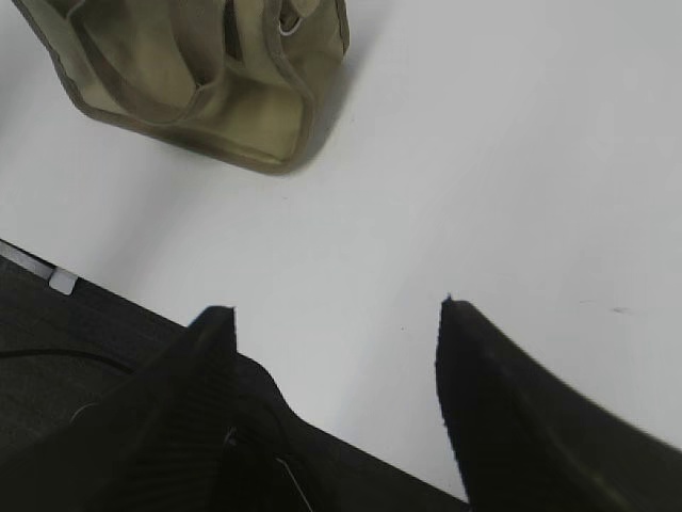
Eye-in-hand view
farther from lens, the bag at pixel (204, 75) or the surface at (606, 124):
the surface at (606, 124)
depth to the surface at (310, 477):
977mm
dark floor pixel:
(43, 389)
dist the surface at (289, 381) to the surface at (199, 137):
233mm
